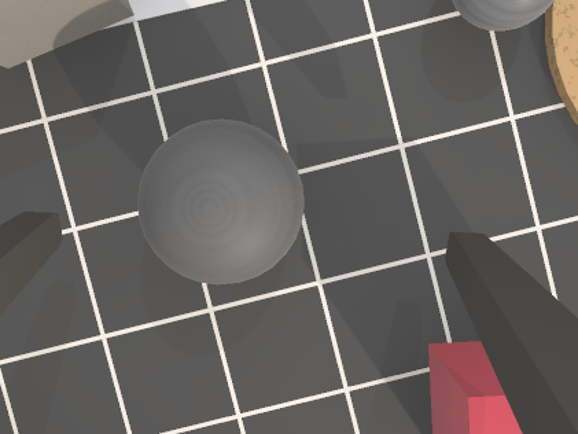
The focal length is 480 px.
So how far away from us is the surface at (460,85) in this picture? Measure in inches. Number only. 5.3
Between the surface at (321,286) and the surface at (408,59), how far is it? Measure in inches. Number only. 2.7
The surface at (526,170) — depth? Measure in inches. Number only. 5.4
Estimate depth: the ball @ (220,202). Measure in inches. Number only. 3.9
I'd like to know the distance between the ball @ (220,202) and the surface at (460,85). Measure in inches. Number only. 3.1
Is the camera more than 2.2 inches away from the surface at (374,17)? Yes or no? Yes.
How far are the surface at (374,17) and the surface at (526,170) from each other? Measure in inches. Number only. 2.4
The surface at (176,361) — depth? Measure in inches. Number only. 5.7
